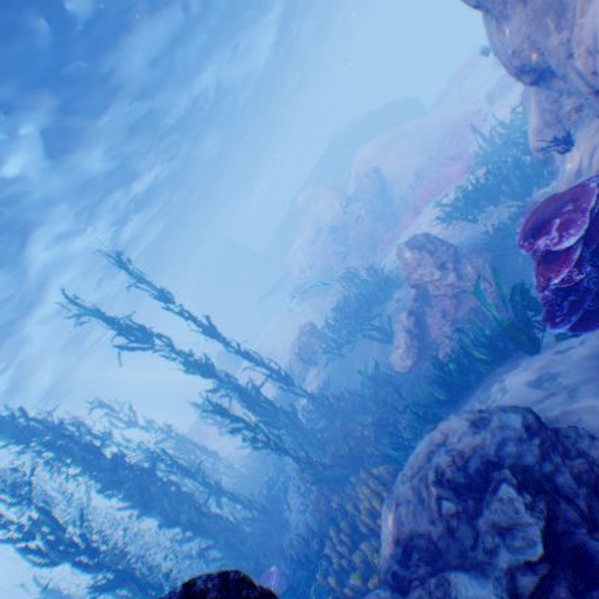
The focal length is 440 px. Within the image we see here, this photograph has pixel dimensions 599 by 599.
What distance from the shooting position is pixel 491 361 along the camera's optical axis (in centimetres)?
766

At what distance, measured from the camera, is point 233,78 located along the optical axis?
25.3 meters

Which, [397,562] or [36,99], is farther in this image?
[36,99]

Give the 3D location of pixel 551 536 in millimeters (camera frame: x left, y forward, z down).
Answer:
(-2028, 3549, 1890)

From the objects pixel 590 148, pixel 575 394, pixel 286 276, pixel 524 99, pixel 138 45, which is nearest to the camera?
pixel 575 394

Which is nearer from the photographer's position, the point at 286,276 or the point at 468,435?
the point at 468,435

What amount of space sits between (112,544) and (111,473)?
2.20 meters

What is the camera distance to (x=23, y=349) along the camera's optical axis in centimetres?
2315

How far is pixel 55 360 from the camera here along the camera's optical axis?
94.7 ft

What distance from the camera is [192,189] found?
106 feet

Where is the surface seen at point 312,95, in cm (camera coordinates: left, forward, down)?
(-169, 5374, -2586)

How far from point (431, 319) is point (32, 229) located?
48.4 feet

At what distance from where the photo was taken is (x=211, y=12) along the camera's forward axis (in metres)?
18.1

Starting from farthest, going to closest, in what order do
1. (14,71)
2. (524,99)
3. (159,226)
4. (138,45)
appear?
(159,226) → (138,45) → (14,71) → (524,99)

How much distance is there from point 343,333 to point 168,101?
13505 millimetres

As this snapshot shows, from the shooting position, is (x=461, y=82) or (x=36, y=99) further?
(x=461, y=82)

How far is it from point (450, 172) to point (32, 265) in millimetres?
17623

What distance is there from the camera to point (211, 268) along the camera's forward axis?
156 ft

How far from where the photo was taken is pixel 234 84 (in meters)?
26.1

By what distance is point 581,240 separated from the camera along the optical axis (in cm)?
446

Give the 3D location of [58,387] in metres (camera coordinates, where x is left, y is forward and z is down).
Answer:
(17.88, 33.52, 6.43)

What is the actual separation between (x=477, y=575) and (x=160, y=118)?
21258 mm

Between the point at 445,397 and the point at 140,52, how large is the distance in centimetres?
1536
